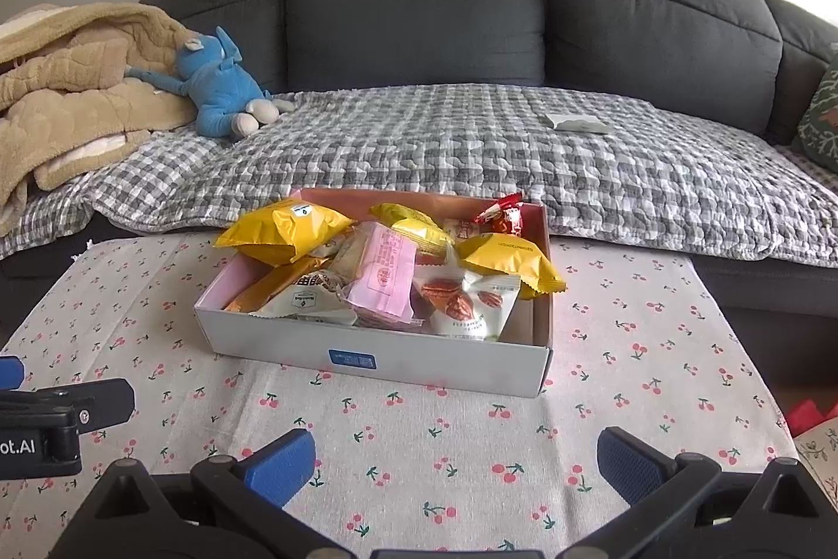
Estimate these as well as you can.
[request] To slide the nut packet located at x=474, y=305 until it touches the yellow packet located at x=275, y=234, which way, left or right, must the nut packet located at x=474, y=305 be pushed as seen in the image?
Options: right | left
[reply] left
[request] If I pad the canvas so the yellow packet located at x=275, y=234 ends up centred, which side needs the extra padding, right or left?
Options: left | right
[reply] left
